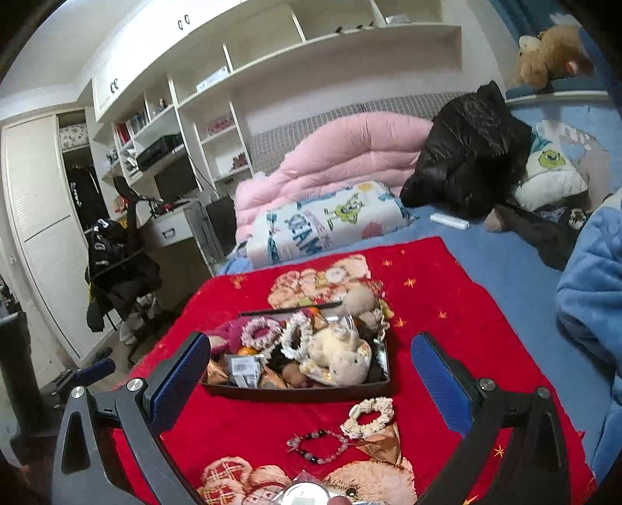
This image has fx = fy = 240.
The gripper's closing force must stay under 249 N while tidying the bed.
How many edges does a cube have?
A cube has 12 edges.
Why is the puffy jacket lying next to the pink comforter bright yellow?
The puffy item next to the pink comforter is black, not yellow.
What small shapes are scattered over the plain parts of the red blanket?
Small gold-coloured stars are scattered over it.
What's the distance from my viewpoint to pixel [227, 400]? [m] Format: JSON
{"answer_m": 0.35}
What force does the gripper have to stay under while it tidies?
It has to stay under 249 N.
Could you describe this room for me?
This is a lived-in bedroom with a bed covered in bedding, cushions and clothes, and a shallow box of soft toys and hair accessories sitting on it. White shelves and cabinets line the wall above, with a desk, a chair and a wardrobe off to the left. Two gripper jaws with blue pads reach in from the bottom.
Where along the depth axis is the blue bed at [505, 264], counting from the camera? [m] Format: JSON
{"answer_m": 0.46}
